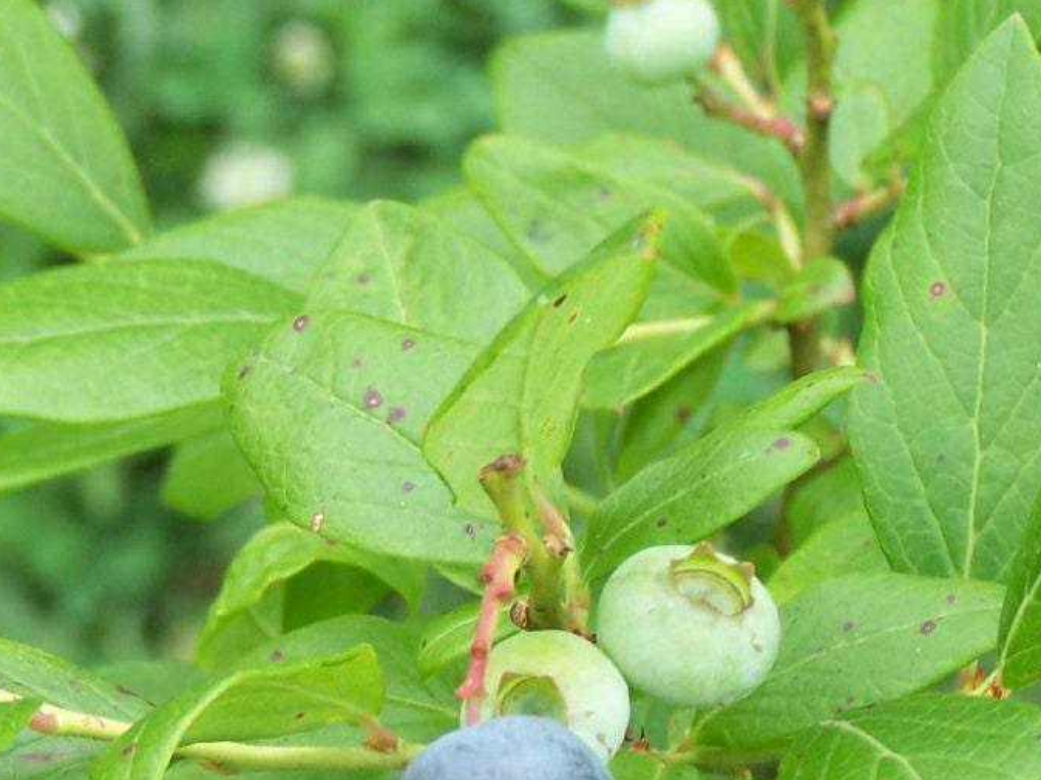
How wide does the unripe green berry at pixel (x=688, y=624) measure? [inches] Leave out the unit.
0.5
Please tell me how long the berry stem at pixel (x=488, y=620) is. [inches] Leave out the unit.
0.5
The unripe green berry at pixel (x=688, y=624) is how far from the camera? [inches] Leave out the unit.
8.4
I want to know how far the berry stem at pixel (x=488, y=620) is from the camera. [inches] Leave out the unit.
8.1
